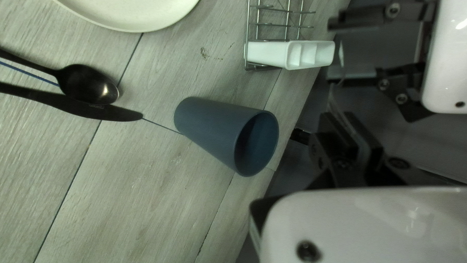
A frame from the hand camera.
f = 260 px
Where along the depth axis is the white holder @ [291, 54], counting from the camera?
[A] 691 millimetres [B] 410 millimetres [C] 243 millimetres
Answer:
B
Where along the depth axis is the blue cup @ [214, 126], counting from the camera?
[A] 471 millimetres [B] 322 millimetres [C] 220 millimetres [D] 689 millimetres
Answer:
B
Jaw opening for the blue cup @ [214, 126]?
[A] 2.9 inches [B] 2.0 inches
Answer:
A
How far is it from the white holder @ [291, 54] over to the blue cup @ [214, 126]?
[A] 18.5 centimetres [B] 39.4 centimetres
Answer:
A
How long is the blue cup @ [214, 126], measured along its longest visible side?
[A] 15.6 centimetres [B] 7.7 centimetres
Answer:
A
